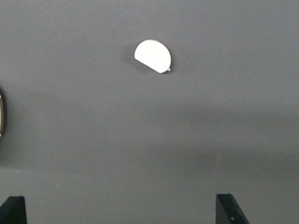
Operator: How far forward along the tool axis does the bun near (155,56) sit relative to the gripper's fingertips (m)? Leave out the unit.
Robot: 0.38
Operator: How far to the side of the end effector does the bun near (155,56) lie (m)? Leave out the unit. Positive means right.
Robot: 0.03
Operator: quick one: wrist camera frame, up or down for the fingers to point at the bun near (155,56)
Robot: up
